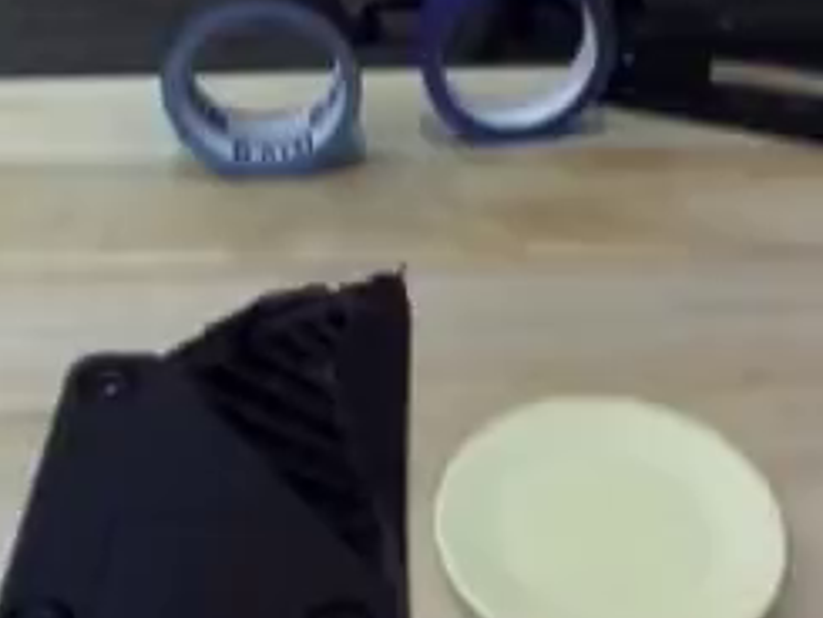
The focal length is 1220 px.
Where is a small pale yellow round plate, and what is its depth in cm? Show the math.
Position in the image: (613, 518)
Edges: (431, 520), (781, 520)
Size in pixels = 781 − 431 = 350 px
Physical size ≈ 11.6 cm
Distance from the camera = focal length × physical size ÷ size in pixels = 1220 × 11.6 ÷ 350 = 40.4 cm
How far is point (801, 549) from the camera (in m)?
0.41
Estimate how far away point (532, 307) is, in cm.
51.4
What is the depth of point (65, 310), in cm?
52.0
